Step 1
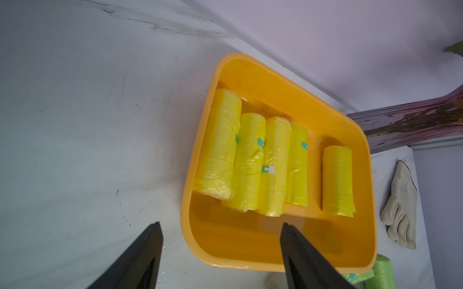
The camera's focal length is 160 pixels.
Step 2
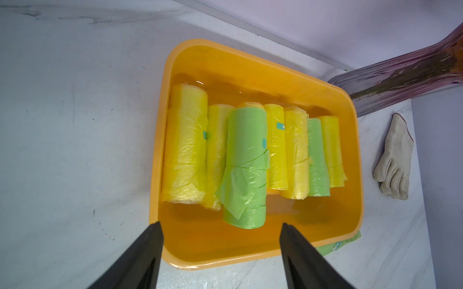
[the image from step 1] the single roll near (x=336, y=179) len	126 millimetres
